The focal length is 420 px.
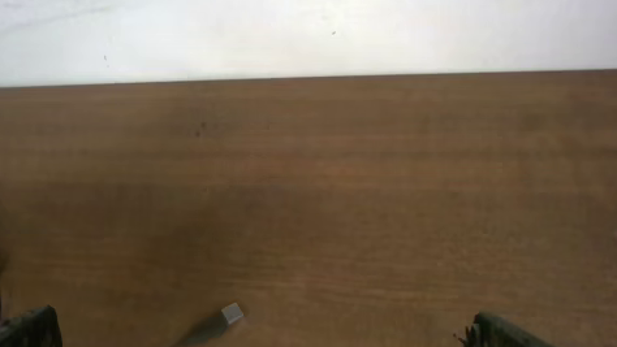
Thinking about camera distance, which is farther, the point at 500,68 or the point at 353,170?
the point at 500,68

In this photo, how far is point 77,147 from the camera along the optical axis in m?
0.432

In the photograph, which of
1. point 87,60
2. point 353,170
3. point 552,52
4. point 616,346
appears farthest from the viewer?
point 87,60

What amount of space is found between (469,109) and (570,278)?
17.3 centimetres

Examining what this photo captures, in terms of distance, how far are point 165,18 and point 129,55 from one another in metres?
0.073

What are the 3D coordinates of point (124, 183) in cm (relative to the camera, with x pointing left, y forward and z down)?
(18.0, 39.6, 1.0)

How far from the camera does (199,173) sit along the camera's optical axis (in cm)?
39.7

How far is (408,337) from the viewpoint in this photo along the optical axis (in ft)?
0.967

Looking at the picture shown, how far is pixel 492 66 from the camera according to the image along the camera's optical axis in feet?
1.454

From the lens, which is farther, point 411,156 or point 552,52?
point 552,52

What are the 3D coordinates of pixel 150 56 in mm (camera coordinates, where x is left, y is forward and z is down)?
(178, 461, -132)

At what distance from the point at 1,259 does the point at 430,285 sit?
1.202 feet

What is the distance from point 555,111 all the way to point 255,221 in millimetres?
290

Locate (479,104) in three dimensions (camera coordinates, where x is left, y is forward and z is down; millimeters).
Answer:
(-161, 419, -66)

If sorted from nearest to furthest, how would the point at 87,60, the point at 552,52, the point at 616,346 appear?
1. the point at 616,346
2. the point at 552,52
3. the point at 87,60

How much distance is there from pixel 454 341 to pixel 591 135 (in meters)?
0.226

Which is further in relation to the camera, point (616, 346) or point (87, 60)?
point (87, 60)

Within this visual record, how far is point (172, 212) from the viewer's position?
37.1 cm

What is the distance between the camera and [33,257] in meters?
0.353

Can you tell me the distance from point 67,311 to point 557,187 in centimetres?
40.7

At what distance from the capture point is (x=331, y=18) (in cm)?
41.2

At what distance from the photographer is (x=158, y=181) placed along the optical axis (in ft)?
1.293

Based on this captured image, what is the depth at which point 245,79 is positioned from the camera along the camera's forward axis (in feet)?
1.548
